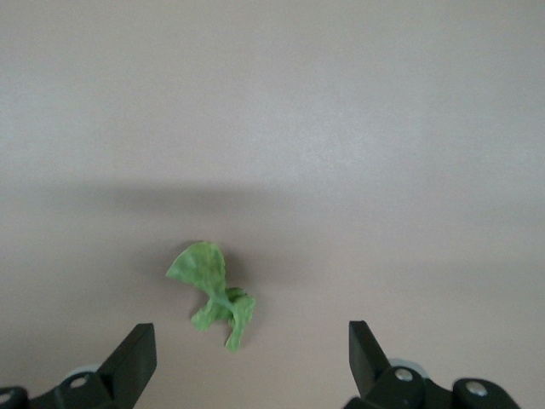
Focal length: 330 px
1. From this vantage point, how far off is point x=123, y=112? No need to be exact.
The camera is 342 mm from point x=123, y=112.
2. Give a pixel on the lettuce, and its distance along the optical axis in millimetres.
x=241, y=316, 356 mm
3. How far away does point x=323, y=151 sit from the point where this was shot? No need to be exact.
Approximately 353 mm.
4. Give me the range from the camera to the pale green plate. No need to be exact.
I can't answer that: there isn't a pale green plate in the photo.
